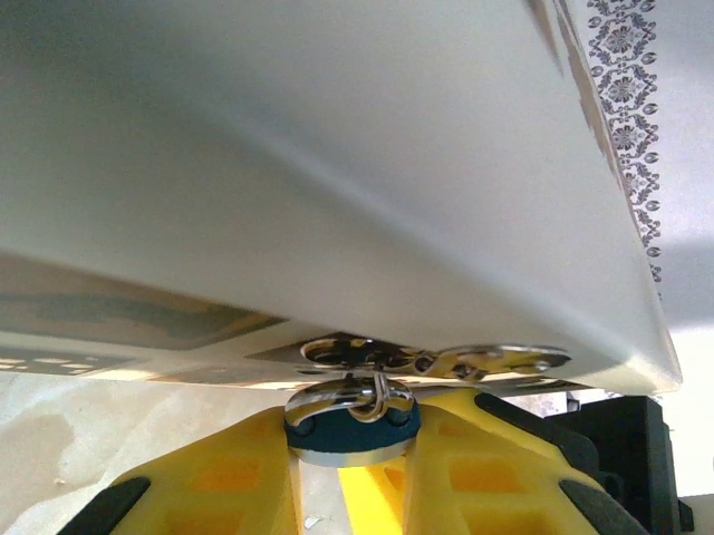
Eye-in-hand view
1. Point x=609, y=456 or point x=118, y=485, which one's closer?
point x=118, y=485
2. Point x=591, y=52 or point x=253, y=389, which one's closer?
point x=253, y=389
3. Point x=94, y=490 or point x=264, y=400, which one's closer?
point x=94, y=490
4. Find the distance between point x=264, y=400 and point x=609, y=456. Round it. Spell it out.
twelve centimetres
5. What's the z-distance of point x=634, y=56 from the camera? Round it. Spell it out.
fifty-three centimetres
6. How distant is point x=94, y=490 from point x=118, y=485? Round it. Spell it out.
eight centimetres
